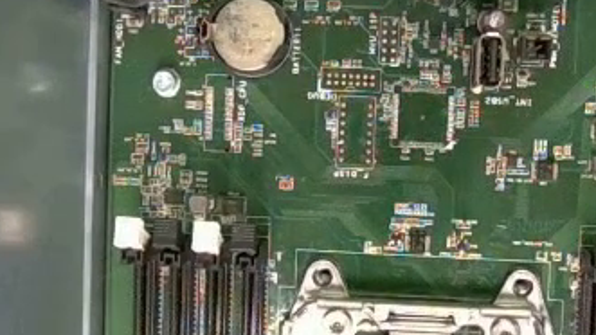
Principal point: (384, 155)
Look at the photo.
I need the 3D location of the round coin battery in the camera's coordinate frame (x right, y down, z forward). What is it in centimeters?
(-3.6, -3.2, 19.3)
